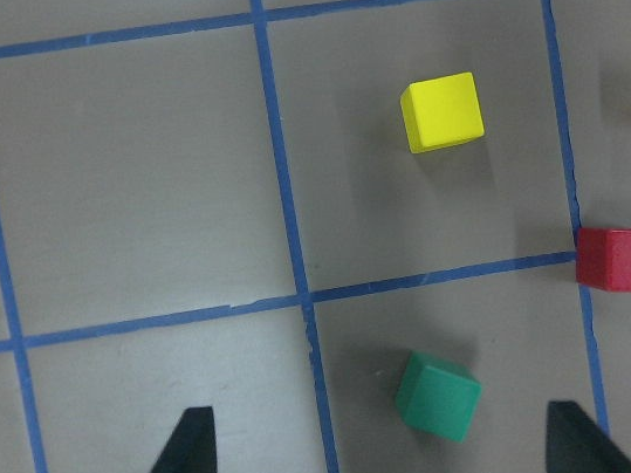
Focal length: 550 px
[request] What depth would a depth sensor at the camera report for the spot at (578,471)? In cm, please.
[reply] 12.0cm.
[request] Camera-to-spot at (212,375) range? In cm, please.
[reply] Around 46.8cm.
[request] Need depth of the spot at (519,169) from the camera. In cm, please.
[reply] The camera is 45.4cm from the spot at (519,169).
[request] is the camera less than 99cm away from the spot at (319,453)
Write 1 for yes and 0 for no.
[reply] 1
